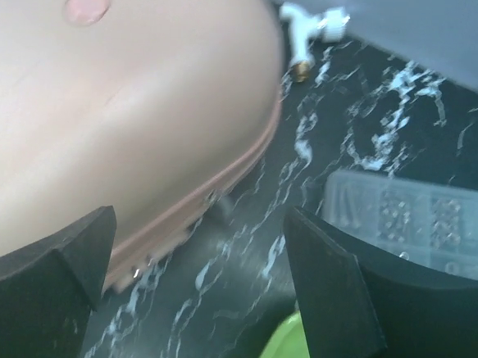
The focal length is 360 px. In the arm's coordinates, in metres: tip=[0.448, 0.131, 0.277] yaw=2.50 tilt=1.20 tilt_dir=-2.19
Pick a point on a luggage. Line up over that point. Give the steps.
Luggage: pixel (68, 86)
Going straight down, the gripper lands at: (212, 258)
Error right in the picture ≈ -0.074 m
Error up in the picture ≈ 0.079 m
Picture right, in the arm's axes = (cos(yaw), sin(yaw)) = (cos(2.50), sin(2.50)) = (-0.801, 0.598)
Picture up, in the arm's axes = (-sin(yaw), cos(yaw)) = (-0.598, -0.801)
Move = error right * picture right + error up * picture up = -0.074 * (-0.801, 0.598) + 0.079 * (-0.598, -0.801) = (0.012, -0.108) m
New position = tip + move = (0.448, 0.131) + (0.012, -0.108) = (0.460, 0.023) m
Length of the move = sqrt(0.012^2 + (-0.108)^2) = 0.109 m
Already lined up (within 0.02 m)? 0.109 >= 0.02, so no
